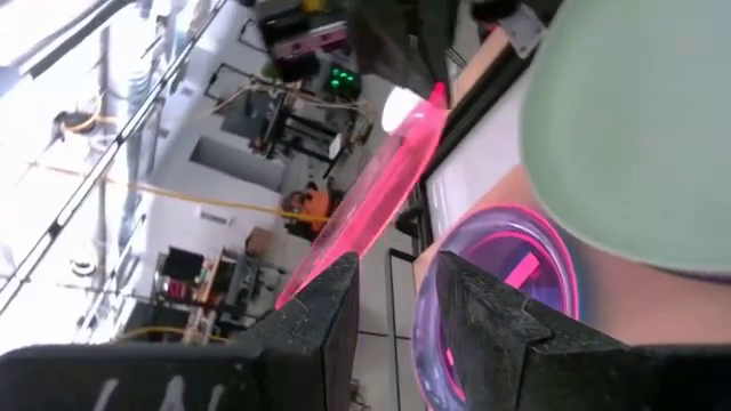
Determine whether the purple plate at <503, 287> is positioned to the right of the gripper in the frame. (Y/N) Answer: Y
